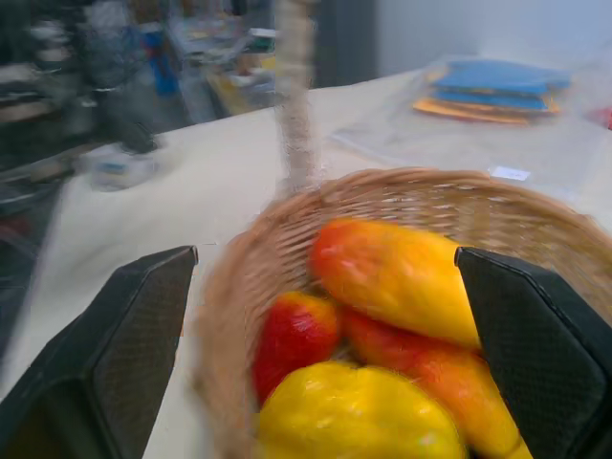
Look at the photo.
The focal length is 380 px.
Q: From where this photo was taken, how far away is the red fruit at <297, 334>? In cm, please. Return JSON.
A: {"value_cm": 20.4}
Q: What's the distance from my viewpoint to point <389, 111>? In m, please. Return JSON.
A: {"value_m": 0.597}
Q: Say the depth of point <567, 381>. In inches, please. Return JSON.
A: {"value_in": 2.4}
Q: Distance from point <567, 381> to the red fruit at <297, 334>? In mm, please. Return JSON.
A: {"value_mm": 153}
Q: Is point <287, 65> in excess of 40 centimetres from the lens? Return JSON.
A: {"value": false}
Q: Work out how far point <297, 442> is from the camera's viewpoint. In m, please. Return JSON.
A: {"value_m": 0.150}
